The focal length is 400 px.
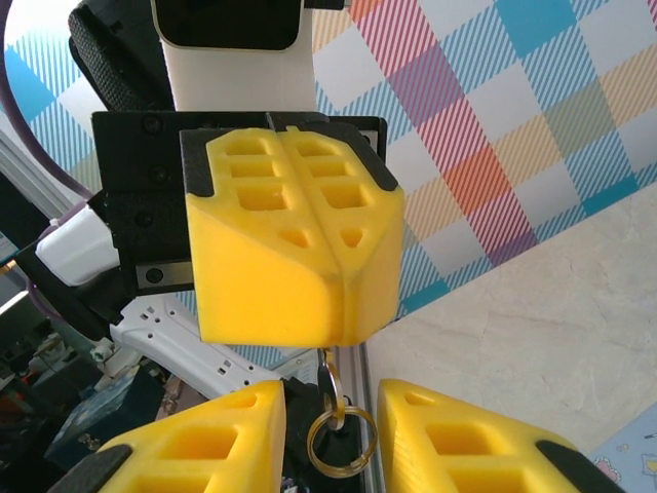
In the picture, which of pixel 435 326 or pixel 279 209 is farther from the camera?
pixel 435 326

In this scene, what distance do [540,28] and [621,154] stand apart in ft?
0.808

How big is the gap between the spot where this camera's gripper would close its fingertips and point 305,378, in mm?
656

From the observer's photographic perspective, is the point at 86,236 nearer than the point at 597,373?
Yes

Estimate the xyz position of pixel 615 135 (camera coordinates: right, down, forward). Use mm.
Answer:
(462, -179, 632)

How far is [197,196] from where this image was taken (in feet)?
0.272

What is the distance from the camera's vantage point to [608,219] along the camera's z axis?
587 mm

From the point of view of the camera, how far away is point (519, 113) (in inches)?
24.46

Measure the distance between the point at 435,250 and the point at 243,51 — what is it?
0.632 m

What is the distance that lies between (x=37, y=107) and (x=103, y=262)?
1.408 feet

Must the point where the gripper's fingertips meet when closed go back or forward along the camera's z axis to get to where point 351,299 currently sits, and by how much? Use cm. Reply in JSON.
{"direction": "back", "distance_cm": 2.2}

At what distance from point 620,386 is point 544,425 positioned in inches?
3.20

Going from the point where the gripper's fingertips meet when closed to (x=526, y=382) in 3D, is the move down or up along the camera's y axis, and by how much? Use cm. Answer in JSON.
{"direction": "down", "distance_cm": 11.8}

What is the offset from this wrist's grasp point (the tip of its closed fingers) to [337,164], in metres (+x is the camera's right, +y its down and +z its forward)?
(0.002, -0.056, 0.011)

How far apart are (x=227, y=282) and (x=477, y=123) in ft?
2.095

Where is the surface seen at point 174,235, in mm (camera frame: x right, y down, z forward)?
(-53, -4, 141)

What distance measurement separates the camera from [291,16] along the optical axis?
0.125 meters

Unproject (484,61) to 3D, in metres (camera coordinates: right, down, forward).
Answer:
(0.237, -0.276, 0.592)

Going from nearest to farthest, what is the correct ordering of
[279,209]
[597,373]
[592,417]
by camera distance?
[279,209] → [592,417] → [597,373]

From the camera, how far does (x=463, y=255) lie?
72.0 cm

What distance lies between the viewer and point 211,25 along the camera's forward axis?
0.399ft

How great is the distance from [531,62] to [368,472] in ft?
1.999

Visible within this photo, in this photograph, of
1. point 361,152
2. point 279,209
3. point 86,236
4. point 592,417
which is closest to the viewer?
point 279,209

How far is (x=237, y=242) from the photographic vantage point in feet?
0.252

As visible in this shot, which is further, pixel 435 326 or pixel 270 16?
pixel 435 326

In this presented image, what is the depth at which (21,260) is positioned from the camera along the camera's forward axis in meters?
0.395

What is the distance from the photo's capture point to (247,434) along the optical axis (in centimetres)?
6.7
